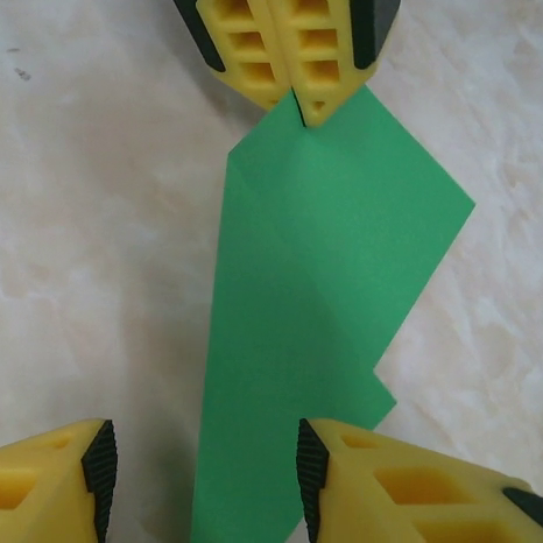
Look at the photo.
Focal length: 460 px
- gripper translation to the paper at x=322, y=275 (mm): right by 39; up by 3; forward by 70
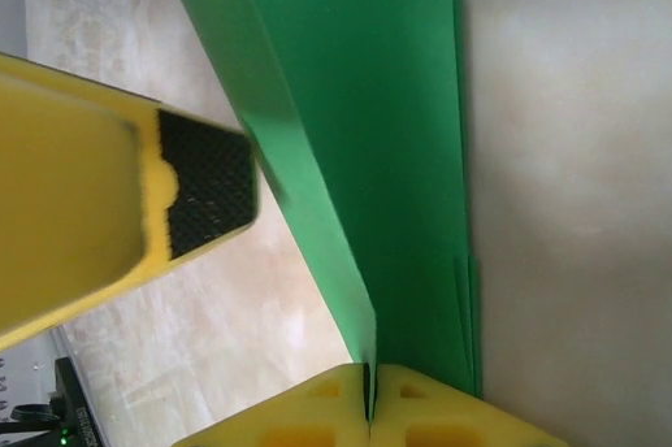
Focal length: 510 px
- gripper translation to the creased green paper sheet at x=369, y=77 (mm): left by 0; up by 54; forward by 14
